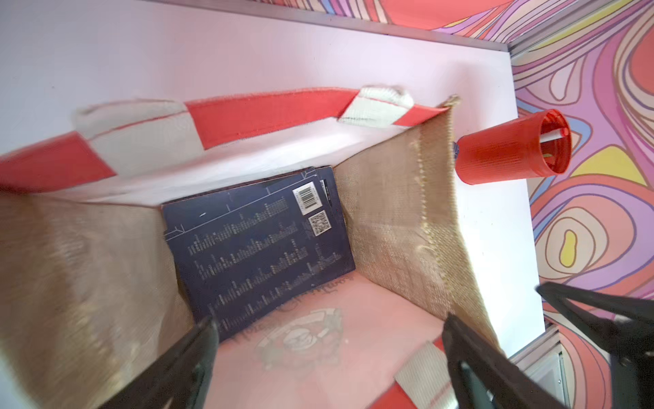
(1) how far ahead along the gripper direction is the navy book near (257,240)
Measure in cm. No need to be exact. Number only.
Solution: 17
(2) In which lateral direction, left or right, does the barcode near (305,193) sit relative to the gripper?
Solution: left
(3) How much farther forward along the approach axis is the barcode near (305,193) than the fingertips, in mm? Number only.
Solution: 214
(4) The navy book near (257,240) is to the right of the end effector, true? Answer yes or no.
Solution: no
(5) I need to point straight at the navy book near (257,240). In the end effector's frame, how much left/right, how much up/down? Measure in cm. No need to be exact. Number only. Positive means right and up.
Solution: -9, -8
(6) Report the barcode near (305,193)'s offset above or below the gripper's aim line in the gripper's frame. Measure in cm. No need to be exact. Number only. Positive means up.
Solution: -4
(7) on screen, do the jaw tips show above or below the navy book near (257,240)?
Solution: below
